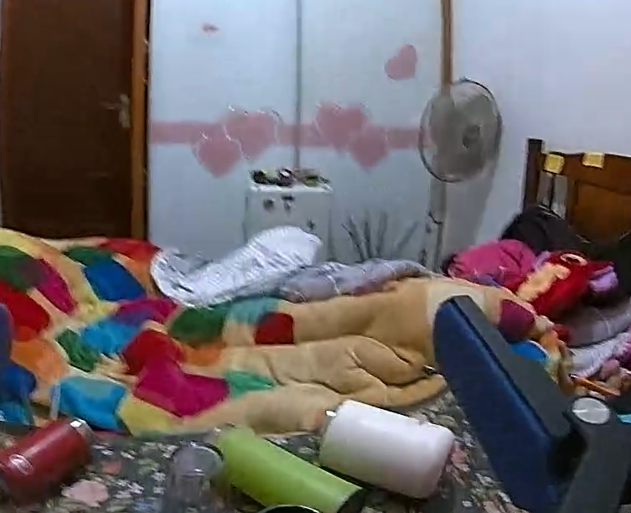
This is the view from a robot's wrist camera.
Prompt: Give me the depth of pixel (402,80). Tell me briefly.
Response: About 2.47 m.

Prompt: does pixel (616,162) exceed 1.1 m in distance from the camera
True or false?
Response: true

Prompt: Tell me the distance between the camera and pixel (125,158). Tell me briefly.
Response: Around 2.81 m.

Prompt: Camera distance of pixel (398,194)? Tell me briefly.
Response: 2.61 m from the camera.

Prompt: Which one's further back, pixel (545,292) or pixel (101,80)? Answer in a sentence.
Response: The more distant is pixel (101,80).

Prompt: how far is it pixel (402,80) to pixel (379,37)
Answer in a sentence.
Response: I get 0.25 m.

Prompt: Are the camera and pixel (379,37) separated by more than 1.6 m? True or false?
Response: true

